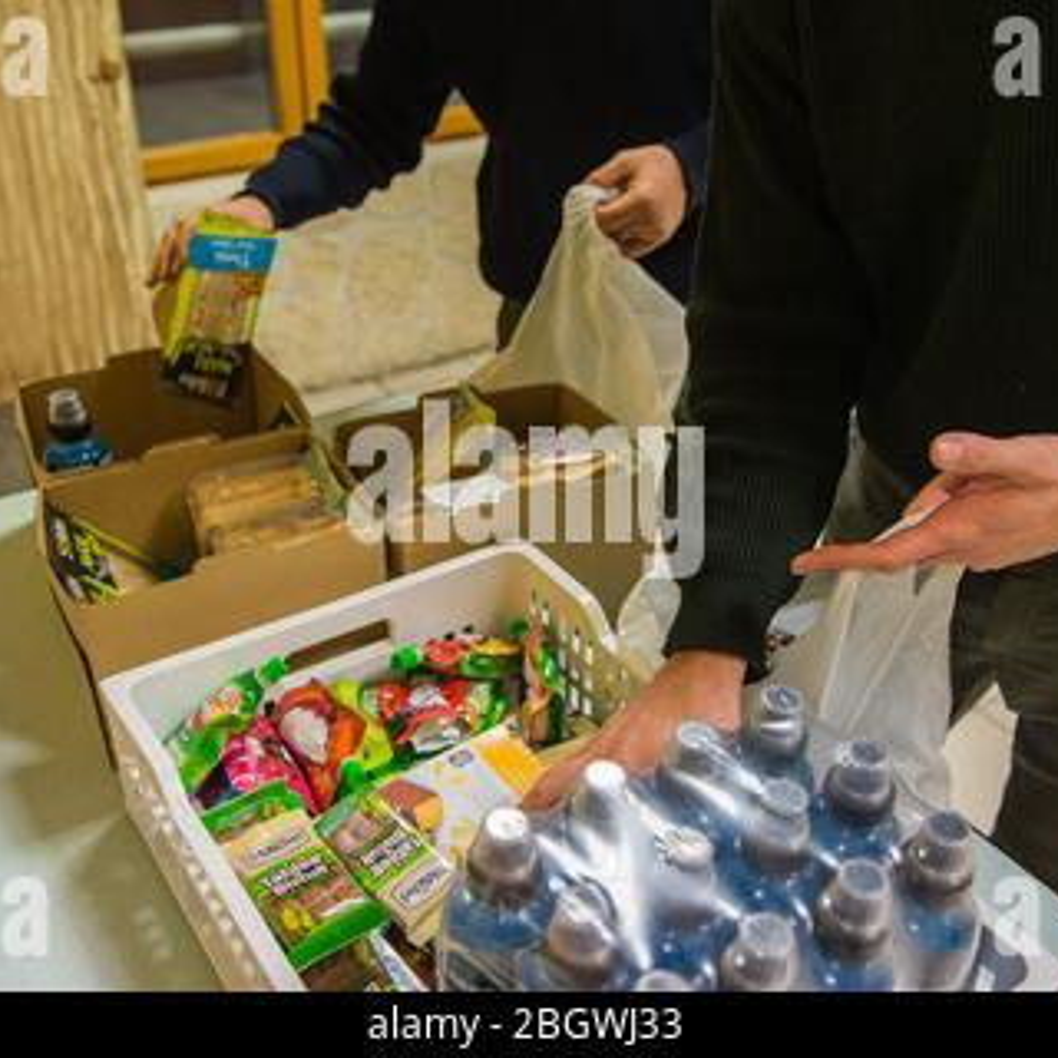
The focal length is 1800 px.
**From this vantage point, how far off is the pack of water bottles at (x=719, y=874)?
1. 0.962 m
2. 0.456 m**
1.

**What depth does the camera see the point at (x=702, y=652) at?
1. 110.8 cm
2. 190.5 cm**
1.

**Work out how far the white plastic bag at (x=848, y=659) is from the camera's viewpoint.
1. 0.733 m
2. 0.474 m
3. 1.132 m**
3.

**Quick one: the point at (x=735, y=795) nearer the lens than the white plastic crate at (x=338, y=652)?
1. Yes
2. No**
1.

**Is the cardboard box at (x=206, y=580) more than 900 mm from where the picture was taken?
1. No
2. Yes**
2.

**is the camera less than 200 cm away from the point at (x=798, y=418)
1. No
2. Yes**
2.

